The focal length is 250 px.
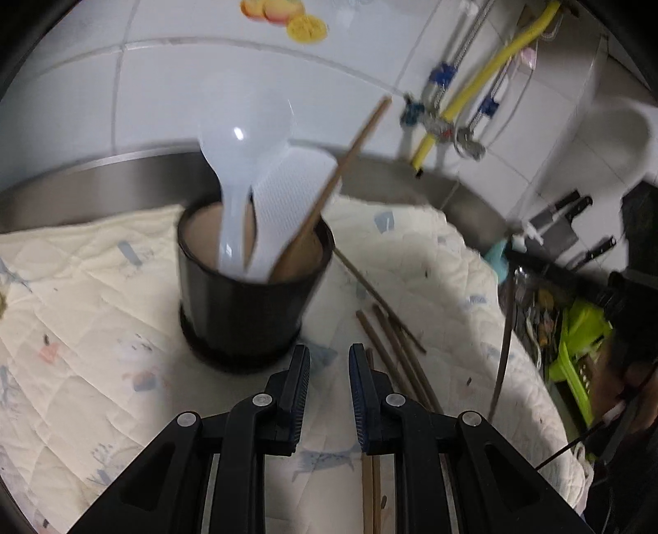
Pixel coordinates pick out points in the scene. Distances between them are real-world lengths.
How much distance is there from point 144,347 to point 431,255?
0.434 meters

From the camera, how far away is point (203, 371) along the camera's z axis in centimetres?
18.2

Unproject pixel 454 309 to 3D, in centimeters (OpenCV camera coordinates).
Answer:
(19.1, 3.7, 35.3)

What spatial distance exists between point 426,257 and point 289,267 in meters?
0.298

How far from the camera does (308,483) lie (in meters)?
0.151

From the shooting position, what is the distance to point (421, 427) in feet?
0.212

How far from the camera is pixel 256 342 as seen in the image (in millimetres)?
175

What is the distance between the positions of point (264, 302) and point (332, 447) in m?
0.135

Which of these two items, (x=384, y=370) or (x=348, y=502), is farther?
(x=384, y=370)

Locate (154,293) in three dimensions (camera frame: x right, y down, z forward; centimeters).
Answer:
(-17.1, 0.8, 20.4)

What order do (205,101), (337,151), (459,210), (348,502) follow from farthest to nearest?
(459,210) > (337,151) > (205,101) > (348,502)

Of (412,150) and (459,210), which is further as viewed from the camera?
(459,210)

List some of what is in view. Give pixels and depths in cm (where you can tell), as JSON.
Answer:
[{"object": "cream quilted cloth", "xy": [82, 288]}, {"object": "black utensil holder", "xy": [251, 304], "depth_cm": 13.8}, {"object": "green basket", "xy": [575, 349]}, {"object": "white rice paddle", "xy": [288, 197], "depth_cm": 18.5}, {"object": "white spoon", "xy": [242, 136], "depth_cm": 15.4}]

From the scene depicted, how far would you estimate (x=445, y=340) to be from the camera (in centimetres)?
30.3

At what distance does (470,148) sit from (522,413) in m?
0.452

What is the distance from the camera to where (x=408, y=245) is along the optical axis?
41.1cm

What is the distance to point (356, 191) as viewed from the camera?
1.207 feet

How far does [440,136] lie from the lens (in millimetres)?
287
